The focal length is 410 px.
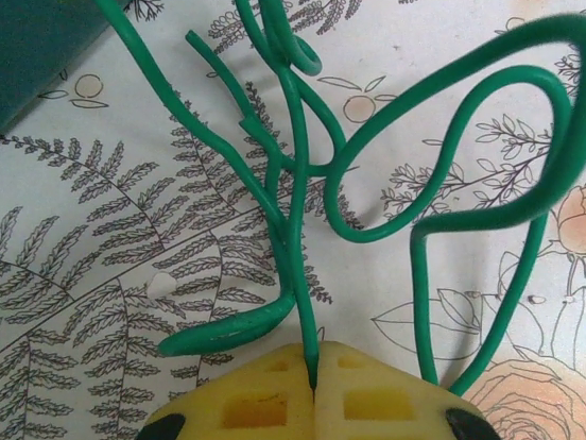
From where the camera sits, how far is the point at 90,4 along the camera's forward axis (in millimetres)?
98

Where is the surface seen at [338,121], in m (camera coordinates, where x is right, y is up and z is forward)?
(0.011, 0.025, 0.104)

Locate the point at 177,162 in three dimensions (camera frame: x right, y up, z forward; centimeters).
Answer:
(-3.0, 1.5, 10.7)

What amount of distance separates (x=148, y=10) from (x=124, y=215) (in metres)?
0.06

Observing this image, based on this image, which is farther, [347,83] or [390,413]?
[347,83]

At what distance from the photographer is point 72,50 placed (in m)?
0.10

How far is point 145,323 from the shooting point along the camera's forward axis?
10.0 cm

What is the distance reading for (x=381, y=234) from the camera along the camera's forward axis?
0.10m

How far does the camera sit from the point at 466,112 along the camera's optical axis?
3.53 inches

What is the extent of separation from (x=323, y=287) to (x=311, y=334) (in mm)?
17

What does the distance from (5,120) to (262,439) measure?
95mm

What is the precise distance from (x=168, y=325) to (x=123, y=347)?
0.01 m

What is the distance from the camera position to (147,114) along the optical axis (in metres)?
0.11

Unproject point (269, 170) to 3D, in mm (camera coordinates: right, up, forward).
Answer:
(-6, 13, 105)

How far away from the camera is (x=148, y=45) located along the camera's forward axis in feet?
0.38

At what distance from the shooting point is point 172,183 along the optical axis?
106mm

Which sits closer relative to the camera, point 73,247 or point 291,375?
point 291,375

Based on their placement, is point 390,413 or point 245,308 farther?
point 245,308

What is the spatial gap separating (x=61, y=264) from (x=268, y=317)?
53 millimetres

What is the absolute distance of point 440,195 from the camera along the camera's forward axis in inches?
4.09

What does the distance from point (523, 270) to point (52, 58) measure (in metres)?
0.12
